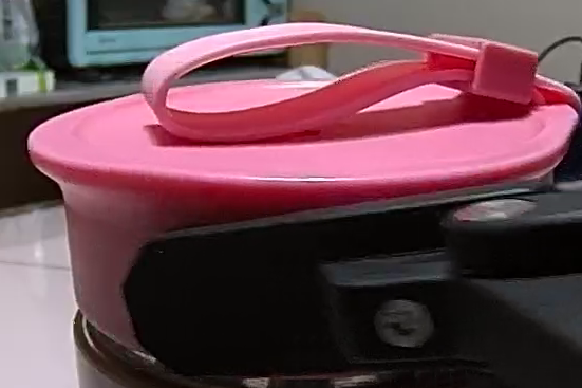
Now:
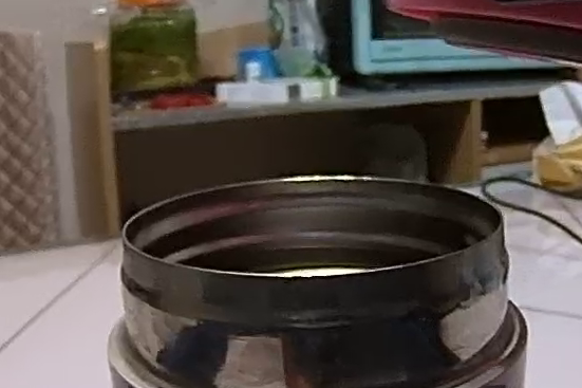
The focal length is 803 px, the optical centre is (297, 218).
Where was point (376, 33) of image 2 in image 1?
[91, 24]
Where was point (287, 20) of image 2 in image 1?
[0, 13]
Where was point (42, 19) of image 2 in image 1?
out of view
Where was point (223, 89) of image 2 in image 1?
out of view
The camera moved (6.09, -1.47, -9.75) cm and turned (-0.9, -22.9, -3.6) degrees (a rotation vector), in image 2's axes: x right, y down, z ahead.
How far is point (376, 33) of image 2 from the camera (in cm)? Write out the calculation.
Same point in image 1: (91, 24)
Lens distortion: too large to triangulate
Depth by eye ≈ 123.5 cm
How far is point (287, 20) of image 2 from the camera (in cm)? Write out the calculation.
Same point in image 1: (0, 13)
Lens distortion: too large to triangulate
Depth by eye ≈ 127.4 cm
